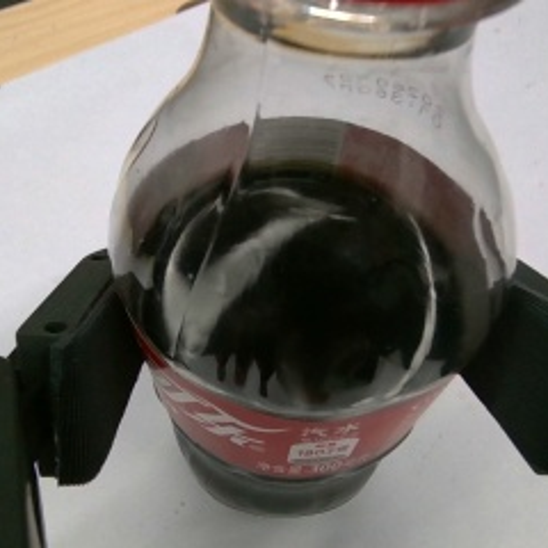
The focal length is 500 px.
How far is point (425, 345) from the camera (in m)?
0.07
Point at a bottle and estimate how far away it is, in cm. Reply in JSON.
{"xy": [311, 252], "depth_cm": 6.7}
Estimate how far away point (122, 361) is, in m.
0.09
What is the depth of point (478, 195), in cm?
7.3
